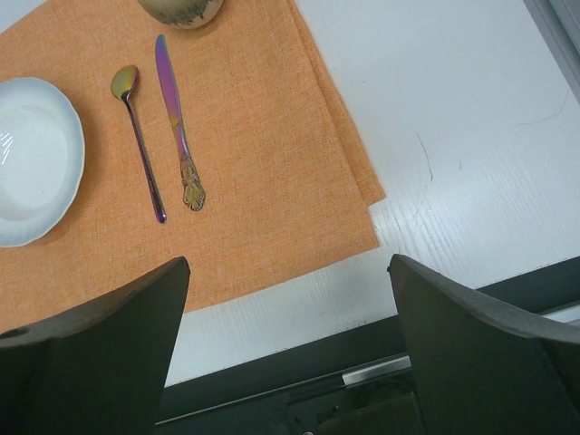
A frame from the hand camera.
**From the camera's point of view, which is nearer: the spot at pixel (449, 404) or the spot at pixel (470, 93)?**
The spot at pixel (449, 404)

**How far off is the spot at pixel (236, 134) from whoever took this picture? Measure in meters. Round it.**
~0.39 meters

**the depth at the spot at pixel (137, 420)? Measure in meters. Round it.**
~0.10 meters

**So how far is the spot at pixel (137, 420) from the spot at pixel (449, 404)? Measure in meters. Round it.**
~0.09 meters

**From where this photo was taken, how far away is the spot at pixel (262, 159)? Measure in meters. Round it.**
~0.38 meters

